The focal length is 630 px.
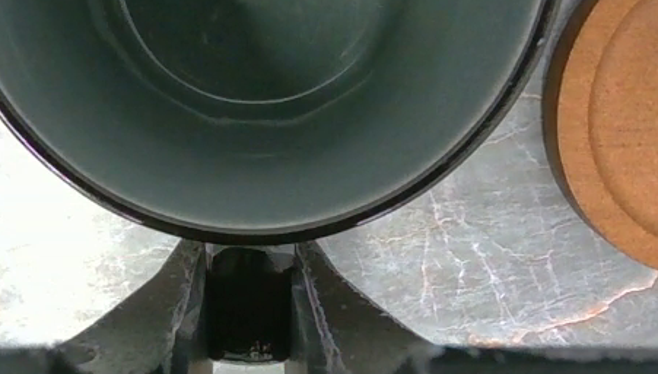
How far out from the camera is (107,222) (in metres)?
0.204

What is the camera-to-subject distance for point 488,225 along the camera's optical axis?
212 mm

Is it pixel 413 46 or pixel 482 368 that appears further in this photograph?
pixel 413 46

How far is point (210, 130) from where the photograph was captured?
139 millimetres

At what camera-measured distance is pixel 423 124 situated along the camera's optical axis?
0.370 feet

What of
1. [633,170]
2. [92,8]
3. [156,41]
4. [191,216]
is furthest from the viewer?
[633,170]

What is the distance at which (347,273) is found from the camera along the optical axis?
0.214 m

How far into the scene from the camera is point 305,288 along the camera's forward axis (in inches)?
3.99

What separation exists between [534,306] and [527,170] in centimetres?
4.7

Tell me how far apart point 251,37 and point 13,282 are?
0.122 metres

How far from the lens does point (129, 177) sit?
10.5 centimetres

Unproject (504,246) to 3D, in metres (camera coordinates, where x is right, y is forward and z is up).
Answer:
(0.056, 0.215, -0.019)

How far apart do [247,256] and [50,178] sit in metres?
0.113

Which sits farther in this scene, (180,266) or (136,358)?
(180,266)

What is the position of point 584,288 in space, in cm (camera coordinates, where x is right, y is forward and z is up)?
(8.4, 22.0, -3.3)

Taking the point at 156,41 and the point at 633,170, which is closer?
the point at 156,41

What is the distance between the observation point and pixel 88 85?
0.120 meters

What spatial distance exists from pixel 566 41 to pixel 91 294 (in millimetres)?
172

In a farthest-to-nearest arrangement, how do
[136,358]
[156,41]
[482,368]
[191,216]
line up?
[156,41], [191,216], [136,358], [482,368]

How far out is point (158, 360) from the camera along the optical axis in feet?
0.229

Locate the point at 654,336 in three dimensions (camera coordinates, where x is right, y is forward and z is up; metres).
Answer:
(0.108, 0.226, -0.050)

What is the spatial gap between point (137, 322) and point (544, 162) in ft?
0.516

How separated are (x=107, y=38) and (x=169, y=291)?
0.066m
